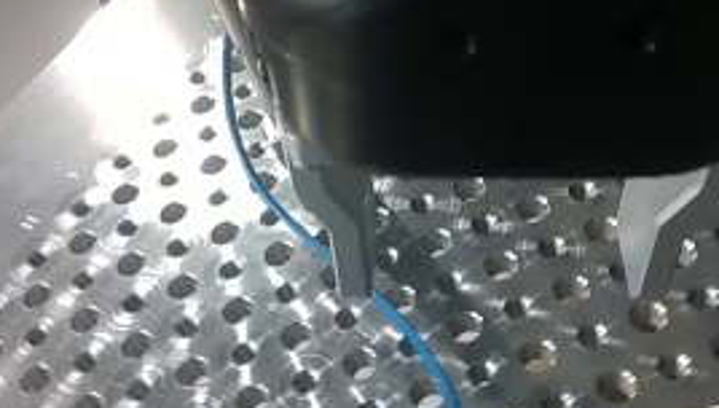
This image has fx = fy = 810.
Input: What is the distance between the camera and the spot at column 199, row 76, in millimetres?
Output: 287 millimetres
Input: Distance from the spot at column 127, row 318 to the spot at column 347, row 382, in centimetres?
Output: 6.9 centimetres
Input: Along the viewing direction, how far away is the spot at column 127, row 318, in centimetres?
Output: 23.2 centimetres
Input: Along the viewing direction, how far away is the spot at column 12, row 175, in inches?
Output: 11.0 inches
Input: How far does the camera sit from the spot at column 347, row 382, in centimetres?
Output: 20.2 centimetres
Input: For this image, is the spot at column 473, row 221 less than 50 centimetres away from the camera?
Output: yes
